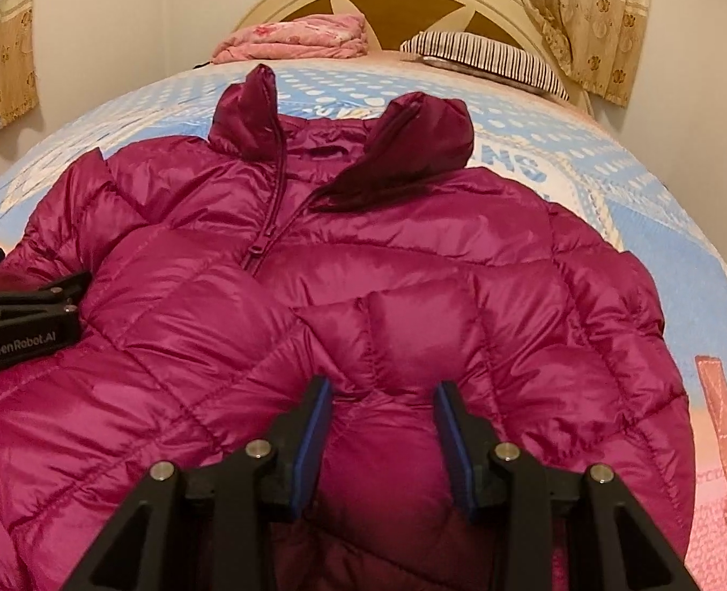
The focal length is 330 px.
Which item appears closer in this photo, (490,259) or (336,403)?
(336,403)

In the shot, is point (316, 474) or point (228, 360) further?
point (228, 360)

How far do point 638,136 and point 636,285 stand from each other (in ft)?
5.782

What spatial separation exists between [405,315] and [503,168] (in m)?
0.253

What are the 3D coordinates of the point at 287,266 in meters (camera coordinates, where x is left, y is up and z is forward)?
(0.034, 0.013, 0.142)

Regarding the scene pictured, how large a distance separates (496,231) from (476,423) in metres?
0.110

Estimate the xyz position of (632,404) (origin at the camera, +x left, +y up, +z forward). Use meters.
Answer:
(-0.107, -0.043, 0.093)

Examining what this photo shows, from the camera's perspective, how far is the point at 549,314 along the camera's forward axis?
0.120 metres

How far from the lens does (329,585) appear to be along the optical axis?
0.069 metres

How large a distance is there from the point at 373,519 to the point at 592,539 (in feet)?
0.206

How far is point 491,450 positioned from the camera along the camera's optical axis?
0.233 feet

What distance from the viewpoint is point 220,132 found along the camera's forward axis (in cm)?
20.7

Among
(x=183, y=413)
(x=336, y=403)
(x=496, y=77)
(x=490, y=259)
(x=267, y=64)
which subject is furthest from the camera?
(x=496, y=77)

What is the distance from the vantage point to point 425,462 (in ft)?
0.310

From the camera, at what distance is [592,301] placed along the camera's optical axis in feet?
0.402

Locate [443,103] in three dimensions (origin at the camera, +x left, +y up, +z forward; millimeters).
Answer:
(-42, 105, 153)

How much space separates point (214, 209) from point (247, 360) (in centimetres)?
10.0

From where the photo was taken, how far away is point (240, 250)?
0.500ft

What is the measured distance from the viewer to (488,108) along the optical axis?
50.1 centimetres

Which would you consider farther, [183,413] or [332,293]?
[332,293]

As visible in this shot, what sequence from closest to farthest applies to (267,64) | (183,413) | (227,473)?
(227,473)
(183,413)
(267,64)

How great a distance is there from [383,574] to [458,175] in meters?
0.208

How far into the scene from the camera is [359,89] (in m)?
0.495
